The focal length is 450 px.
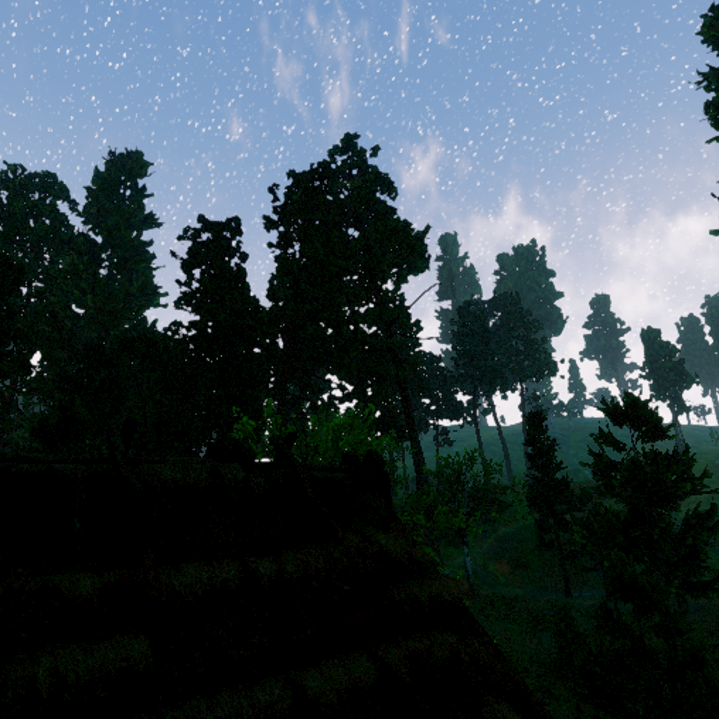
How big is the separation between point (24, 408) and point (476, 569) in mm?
67360

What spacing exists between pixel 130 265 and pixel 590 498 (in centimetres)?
7000

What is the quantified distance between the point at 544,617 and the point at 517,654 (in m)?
5.07

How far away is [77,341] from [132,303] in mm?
9459

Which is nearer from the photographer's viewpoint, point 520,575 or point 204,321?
point 204,321

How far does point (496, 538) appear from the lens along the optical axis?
48274mm

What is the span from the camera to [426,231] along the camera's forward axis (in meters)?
47.0

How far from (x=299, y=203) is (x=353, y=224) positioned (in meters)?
13.7

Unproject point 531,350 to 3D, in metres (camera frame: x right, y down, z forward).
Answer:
(30.24, -1.72, 79.62)

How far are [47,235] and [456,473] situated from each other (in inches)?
2748

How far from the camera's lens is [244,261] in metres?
48.7

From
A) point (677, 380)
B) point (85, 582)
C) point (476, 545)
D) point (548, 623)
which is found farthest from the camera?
point (677, 380)

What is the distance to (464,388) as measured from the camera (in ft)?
254

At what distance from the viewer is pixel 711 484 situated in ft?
224

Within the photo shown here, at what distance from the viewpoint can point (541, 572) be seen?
1695 inches

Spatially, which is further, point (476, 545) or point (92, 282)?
point (92, 282)

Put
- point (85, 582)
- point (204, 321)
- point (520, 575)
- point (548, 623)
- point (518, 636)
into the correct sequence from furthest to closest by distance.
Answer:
point (520, 575) → point (204, 321) → point (548, 623) → point (518, 636) → point (85, 582)

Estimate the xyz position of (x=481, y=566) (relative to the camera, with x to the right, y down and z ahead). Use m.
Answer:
(11.90, 20.09, 44.03)

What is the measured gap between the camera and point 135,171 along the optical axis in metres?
77.4

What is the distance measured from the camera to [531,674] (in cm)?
2207

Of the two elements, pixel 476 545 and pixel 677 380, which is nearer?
pixel 476 545

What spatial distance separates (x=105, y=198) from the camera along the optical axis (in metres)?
73.3

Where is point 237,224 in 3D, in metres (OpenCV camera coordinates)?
(-12.71, -14.10, 47.01)
